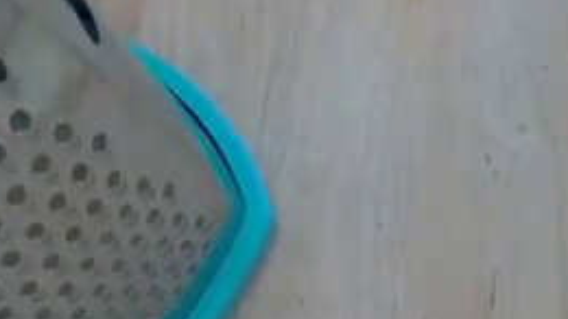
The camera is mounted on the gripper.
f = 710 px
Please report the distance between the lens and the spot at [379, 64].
22.3 centimetres
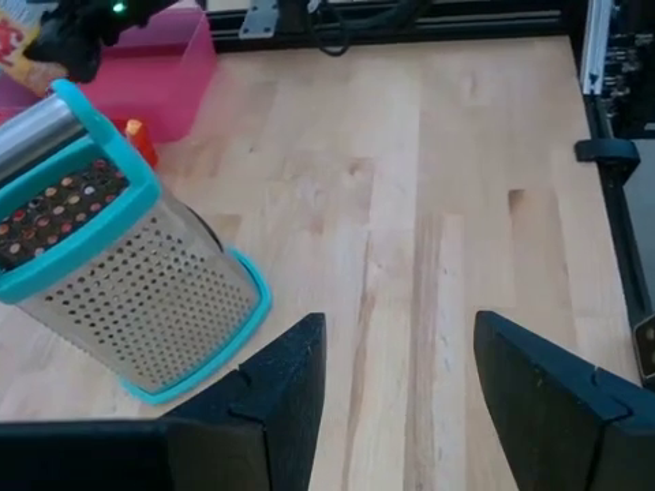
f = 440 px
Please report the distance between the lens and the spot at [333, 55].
60.5 centimetres
